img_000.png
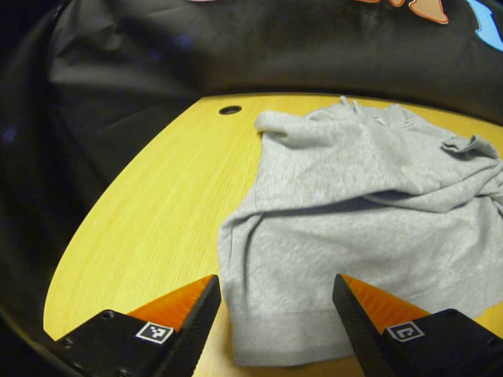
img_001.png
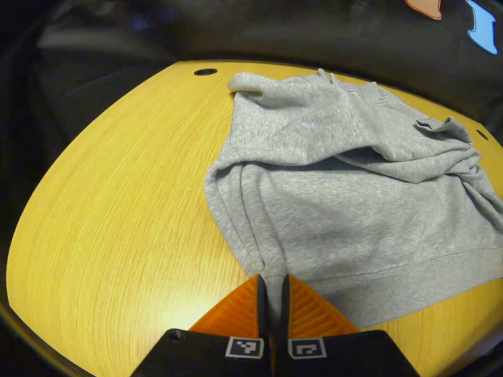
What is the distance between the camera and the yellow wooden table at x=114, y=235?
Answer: 164 mm
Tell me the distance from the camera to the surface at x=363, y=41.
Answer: 339 mm
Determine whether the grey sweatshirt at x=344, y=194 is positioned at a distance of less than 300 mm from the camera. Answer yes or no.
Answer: Yes
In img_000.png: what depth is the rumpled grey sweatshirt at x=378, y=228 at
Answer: 176 mm
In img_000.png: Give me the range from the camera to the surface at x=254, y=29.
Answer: 347 mm
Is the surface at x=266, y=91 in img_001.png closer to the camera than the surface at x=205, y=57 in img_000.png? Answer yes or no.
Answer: Yes
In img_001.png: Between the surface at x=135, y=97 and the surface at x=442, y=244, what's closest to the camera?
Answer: The surface at x=442, y=244
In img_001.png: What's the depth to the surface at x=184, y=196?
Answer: 193 mm
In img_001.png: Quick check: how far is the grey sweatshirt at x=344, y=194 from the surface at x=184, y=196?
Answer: 147 mm
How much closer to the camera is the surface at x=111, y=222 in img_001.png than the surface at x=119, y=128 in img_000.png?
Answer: 365 mm
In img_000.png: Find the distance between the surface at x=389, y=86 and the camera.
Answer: 400 mm
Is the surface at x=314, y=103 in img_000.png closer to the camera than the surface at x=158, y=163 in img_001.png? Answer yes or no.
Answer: No
